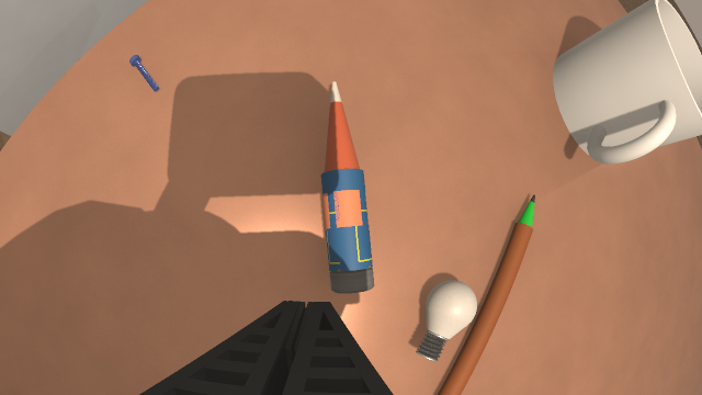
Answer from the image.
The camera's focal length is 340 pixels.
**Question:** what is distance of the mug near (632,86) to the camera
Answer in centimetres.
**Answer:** 13.8 centimetres

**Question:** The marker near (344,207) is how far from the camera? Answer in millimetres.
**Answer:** 134 millimetres

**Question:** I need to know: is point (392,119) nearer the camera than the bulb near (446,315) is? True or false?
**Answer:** false

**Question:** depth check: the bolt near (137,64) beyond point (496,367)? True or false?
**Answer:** false

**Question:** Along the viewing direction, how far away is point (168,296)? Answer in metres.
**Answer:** 0.129 metres

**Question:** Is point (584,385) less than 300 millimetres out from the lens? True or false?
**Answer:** true

